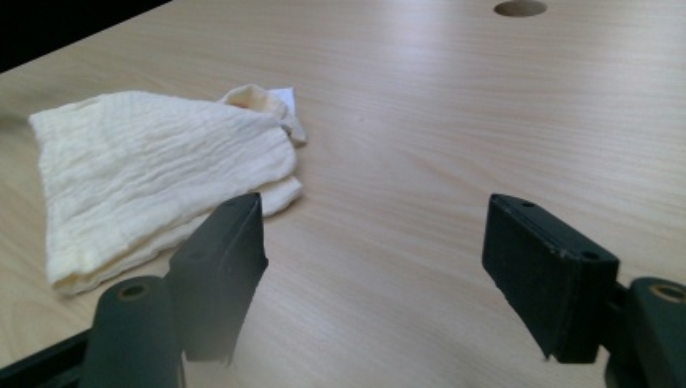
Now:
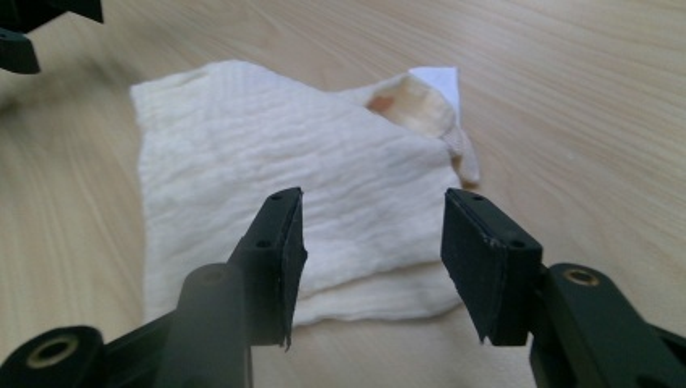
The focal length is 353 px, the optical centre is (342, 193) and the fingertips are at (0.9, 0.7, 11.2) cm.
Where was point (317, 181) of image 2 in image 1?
[188, 148]
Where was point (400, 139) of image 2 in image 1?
[244, 114]
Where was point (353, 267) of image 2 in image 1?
[218, 194]
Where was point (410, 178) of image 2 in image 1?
[253, 136]
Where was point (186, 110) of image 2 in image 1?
[82, 124]
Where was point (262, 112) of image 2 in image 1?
[145, 114]
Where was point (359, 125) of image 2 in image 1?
[217, 111]
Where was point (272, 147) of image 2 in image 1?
[154, 132]
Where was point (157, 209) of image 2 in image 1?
[57, 189]
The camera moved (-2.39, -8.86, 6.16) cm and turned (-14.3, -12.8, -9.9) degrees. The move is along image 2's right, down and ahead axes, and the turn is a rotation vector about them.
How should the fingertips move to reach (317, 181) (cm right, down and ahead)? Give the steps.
Same point in image 1: (188, 148)
Lens distortion: small
Without the rotation = (188, 148) rotated by (14.3, 12.8, 9.9) degrees = (285, 40)
Disparity in y = 40 − 181 = -141 px
Pixels from centre = 40 − 193 = -153 px
Depth = (focal length × move down − pixels from centre × move ahead) / disparity = (353 × (-8.86) − (-153) × 6.16) / (-141) = (-3127.58 − (-942.48)) / (-141) = -2185.1 / (-141) = 15.5 cm
Right of the camera = (x − centre x) × depth / focal length = (317 − 342) × 15.5 / 353 = -1.1 cm
Down from the camera = (y − centre y) × depth / focal length = (181 − 193) × 15.5 / 353 = -0.5 cm
Offset = (right, down, depth) − fingertips = (-1.1, -0.5, 15.5) − (0.9, 0.7, 11.2) = (-2.0, -1.2, 4.3) cm
Between the fingers? no
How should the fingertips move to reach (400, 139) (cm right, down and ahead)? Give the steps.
Same point in image 1: (244, 114)
Lens distortion: small
Without the rotation = (244, 114) rotated by (14.3, 12.8, 9.9) degrees = (344, 8)
Disparity in y = 8 − 139 = -131 px
Pixels from centre = 8 − 193 = -185 px
Depth = (focal length × move down − pixels from centre × move ahead) / disparity = (353 × (-8.86) − (-185) × 6.16) / (-131) = (-3127.58 − (-1139.6)) / (-131) = -1987.98 / (-131) = 15.2 cm
Right of the camera = (x − centre x) × depth / focal length = (400 − 342) × 15.2 / 353 = 2.5 cm
Down from the camera = (y − centre y) × depth / focal length = (139 − 193) × 15.2 / 353 = -2.3 cm
Offset = (right, down, depth) − fingertips = (2.5, -2.3, 15.2) − (0.9, 0.7, 11.2) = (1.6, -3.0, 4.0) cm
Between the fingers? no
